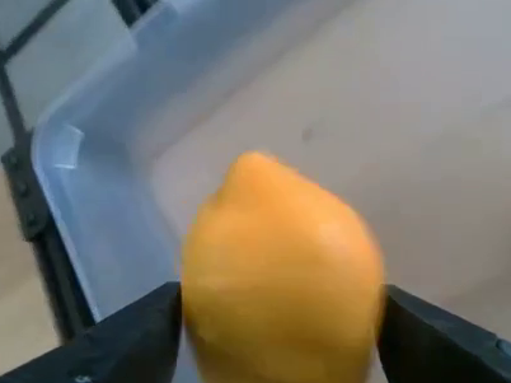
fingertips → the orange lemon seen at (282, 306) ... 2.5 cm
